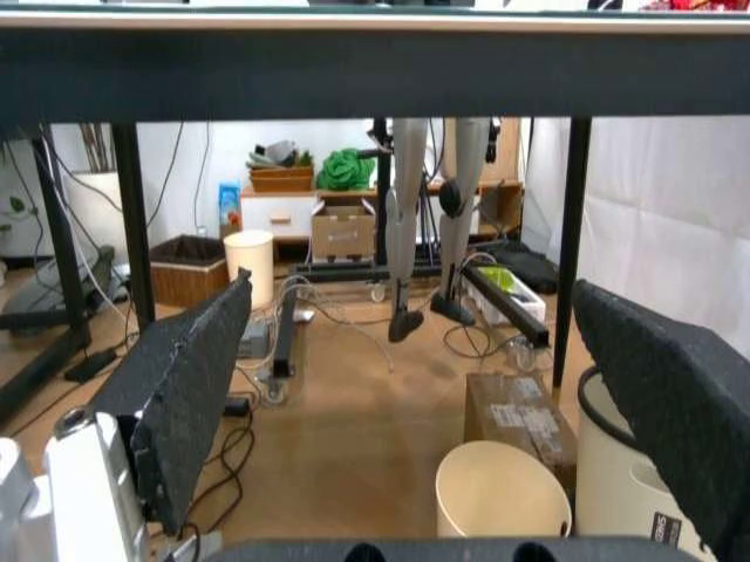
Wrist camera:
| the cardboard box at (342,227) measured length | 0.4 m |
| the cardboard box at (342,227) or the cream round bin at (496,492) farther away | The cardboard box |
